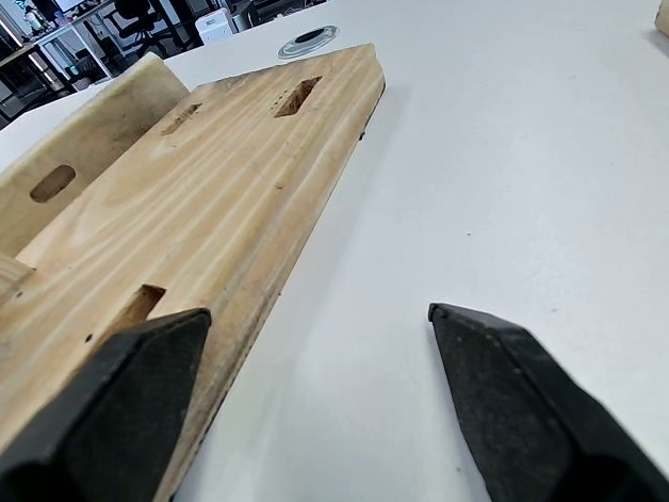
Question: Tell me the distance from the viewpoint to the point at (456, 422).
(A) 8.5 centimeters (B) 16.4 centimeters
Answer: A

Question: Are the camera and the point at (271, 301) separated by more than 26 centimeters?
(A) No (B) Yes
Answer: A

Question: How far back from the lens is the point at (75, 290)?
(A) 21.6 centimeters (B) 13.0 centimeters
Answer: B

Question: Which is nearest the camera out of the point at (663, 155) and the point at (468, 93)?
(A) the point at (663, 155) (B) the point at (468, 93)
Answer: A

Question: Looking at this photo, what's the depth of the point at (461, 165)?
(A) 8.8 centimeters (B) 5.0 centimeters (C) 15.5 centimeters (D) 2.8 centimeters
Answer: C

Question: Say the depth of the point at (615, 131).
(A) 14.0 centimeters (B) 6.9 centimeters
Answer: A

